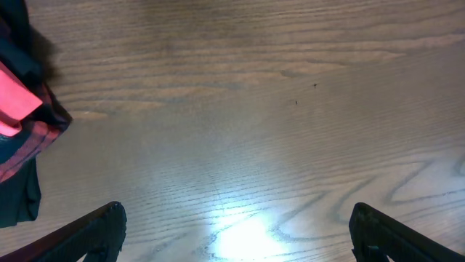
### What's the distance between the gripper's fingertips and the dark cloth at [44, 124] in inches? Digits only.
10.2

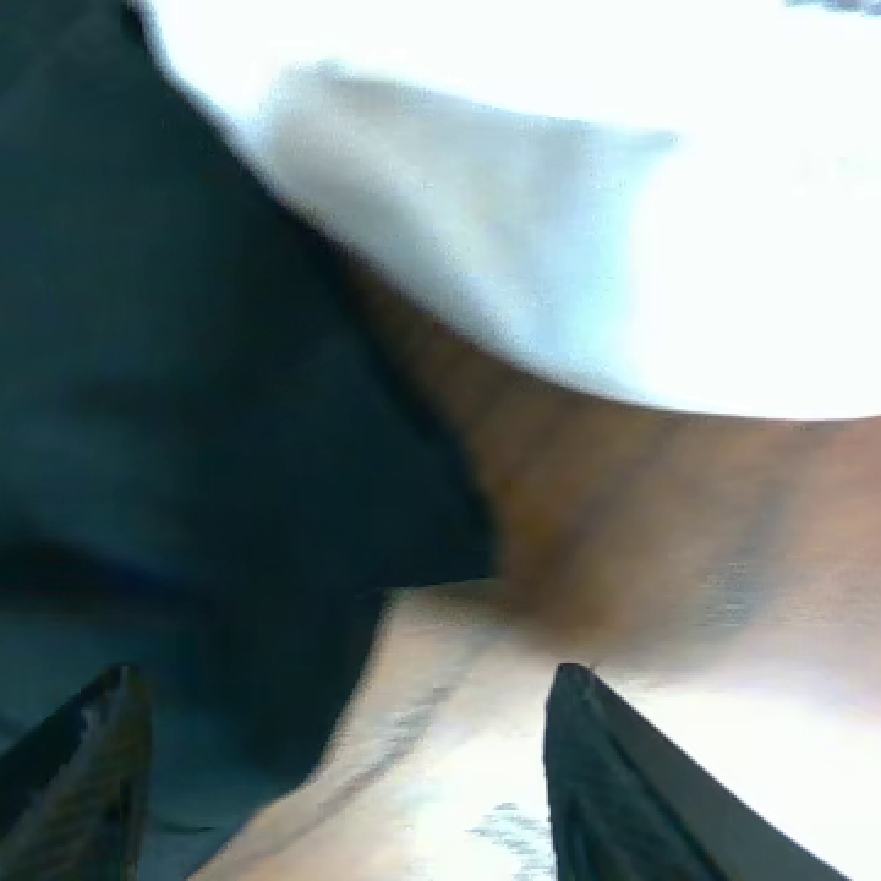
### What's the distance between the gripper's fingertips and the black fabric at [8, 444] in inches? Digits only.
3.4

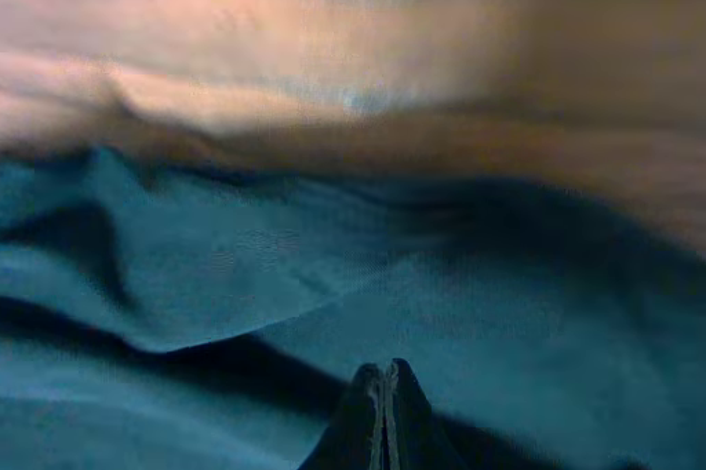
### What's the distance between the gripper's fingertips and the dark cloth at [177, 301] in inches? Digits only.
3.0

